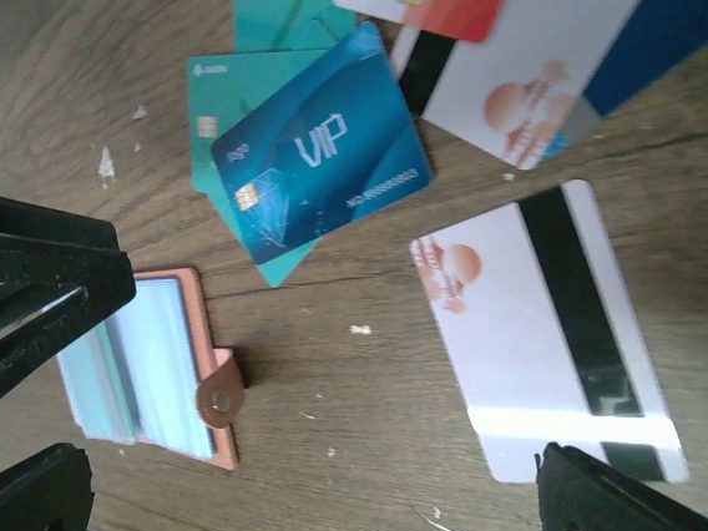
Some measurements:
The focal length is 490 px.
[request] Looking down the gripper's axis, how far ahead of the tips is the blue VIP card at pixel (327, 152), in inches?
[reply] 4.0 inches along the approach axis.
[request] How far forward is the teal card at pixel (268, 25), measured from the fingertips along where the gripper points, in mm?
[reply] The teal card at pixel (268, 25): 125 millimeters.
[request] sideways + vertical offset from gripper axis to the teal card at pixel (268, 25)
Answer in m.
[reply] Go 0.017 meters to the left and 0.087 meters up.
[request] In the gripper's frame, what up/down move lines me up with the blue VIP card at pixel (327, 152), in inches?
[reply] Move the gripper 1.8 inches up.
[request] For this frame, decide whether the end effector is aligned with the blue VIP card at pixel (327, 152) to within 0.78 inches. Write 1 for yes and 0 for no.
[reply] 0
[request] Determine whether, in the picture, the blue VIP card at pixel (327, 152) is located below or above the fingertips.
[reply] In the picture, the blue VIP card at pixel (327, 152) is above the fingertips.
